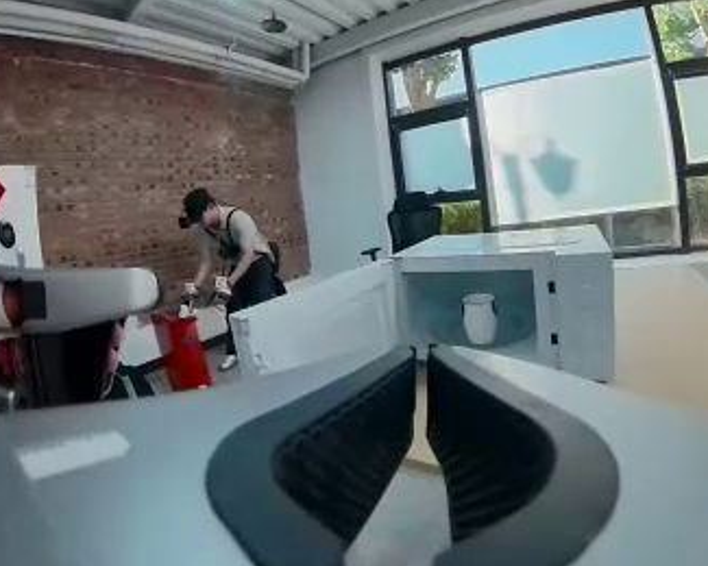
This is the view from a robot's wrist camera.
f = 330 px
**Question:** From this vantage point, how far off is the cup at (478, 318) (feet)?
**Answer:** 2.2 feet

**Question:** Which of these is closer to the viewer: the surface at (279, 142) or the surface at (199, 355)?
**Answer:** the surface at (199, 355)

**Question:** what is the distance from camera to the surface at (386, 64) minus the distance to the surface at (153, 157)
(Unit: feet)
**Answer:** 1.4 feet

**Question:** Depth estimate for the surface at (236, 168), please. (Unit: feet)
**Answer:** 10.1 feet

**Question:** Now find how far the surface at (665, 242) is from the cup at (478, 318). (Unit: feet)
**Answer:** 8.4 feet

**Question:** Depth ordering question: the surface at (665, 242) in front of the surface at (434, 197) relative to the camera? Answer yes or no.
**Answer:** yes

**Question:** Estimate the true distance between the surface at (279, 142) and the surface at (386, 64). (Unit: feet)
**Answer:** 4.7 feet

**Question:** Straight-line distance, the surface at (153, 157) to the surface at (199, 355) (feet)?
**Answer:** 5.2 feet

